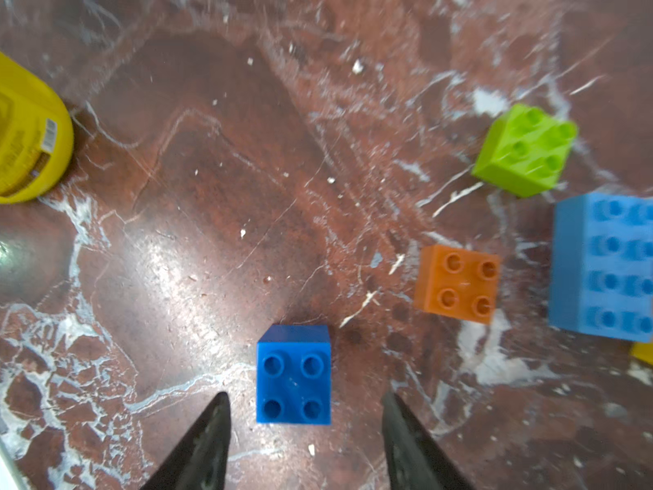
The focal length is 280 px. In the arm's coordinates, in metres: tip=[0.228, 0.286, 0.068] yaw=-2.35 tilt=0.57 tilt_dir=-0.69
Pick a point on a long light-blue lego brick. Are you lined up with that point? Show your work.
Long light-blue lego brick: pixel (606, 288)
Spot straight below the gripper: (309, 382)
Error right in the image ≈ 0.136 m
Error up in the image ≈ 0.037 m
Image right, in the arm's axes = (cos(yaw), sin(yaw)) = (cos(-2.35), sin(-2.35)) = (-0.703, -0.711)
Image up, in the arm's axes = (-sin(yaw), cos(yaw)) = (0.711, -0.703)
Move = error right × image right + error up × image up = 0.136 × (-0.703, -0.711) + 0.037 × (0.711, -0.703) = (-0.069, -0.123) m
New position = tip + move = (0.228, 0.286) + (-0.069, -0.123) = (0.159, 0.163) m
Length of the move = √((-0.069)² + (-0.123)²) = 0.141 m
Lined up (within 0.02 m)? 0.141 ≥ 0.02, so no
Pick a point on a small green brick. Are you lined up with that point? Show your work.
Small green brick: pixel (527, 145)
Spot straight below the gripper: (309, 382)
Error right in the image ≈ 0.104 m
Error up in the image ≈ 0.101 m
Image right, in the arm's axes = (cos(yaw), sin(yaw)) = (cos(-2.35), sin(-2.35)) = (-0.703, -0.711)
Image up, in the arm's axes = (-sin(yaw), cos(yaw)) = (0.711, -0.703)
Move = error right × image right + error up × image up = 0.104 × (-0.703, -0.711) + 0.101 × (0.711, -0.703) = (-0.001, -0.145) m
New position = tip + move = (0.228, 0.286) + (-0.001, -0.145) = (0.227, 0.141) m
Length of the move = √((-0.001)² + (-0.145)²) = 0.145 m
Lined up (within 0.02 m)? 0.145 ≥ 0.02, so no
